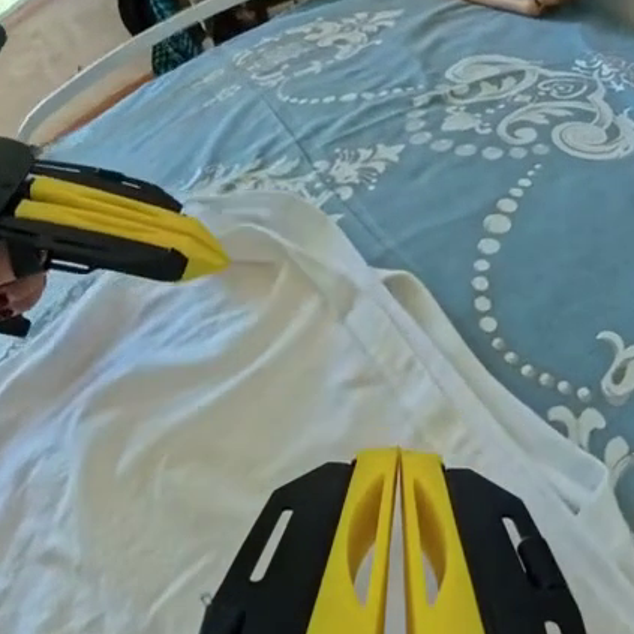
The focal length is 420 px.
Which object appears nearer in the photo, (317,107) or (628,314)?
(628,314)

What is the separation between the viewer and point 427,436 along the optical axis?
212mm

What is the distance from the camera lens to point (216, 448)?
0.815 ft

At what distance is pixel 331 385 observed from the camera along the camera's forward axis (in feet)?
0.815

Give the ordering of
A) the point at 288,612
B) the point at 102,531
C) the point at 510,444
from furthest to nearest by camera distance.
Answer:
the point at 102,531
the point at 510,444
the point at 288,612

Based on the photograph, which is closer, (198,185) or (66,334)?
(66,334)

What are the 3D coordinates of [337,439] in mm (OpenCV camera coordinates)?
(11, 67, 227)

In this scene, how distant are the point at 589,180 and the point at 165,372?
365mm

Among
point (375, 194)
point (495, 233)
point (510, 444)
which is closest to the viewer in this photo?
point (510, 444)

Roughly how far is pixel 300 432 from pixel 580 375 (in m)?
0.170

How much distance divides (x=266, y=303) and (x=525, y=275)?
0.179 m

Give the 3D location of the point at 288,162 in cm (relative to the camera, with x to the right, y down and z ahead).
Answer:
(-3.2, -15.8, 43.3)

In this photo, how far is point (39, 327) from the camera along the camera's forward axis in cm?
41.5

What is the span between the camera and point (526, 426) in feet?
0.655

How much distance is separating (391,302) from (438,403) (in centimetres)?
7.4

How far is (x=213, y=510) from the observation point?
0.226 metres

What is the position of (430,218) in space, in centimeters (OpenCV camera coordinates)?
(8.5, -8.0, 32.6)

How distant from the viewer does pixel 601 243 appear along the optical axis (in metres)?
0.267

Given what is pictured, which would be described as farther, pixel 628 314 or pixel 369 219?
pixel 369 219

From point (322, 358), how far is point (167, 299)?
144 mm

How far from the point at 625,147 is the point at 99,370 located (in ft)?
1.618

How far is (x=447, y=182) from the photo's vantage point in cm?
34.7

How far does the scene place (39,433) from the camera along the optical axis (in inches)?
12.15
